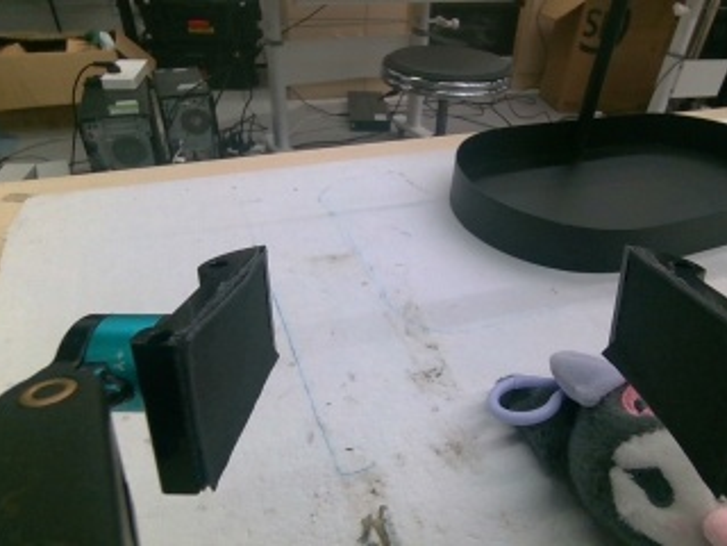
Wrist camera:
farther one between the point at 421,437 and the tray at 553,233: The tray at 553,233.
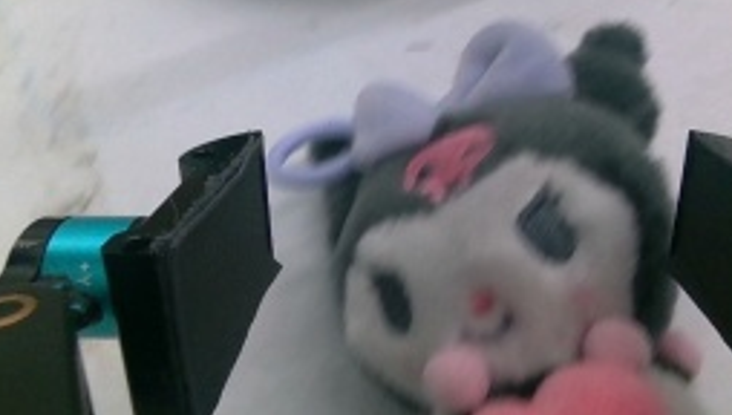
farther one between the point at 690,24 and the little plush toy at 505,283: The point at 690,24.
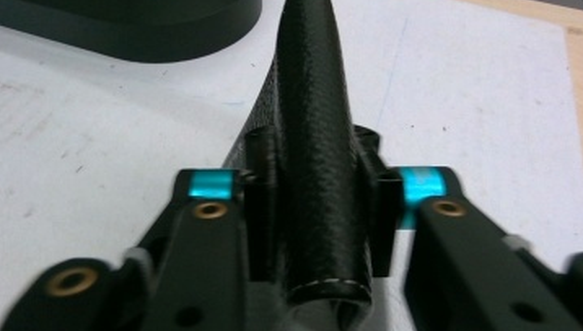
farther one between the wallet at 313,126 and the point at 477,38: The point at 477,38.
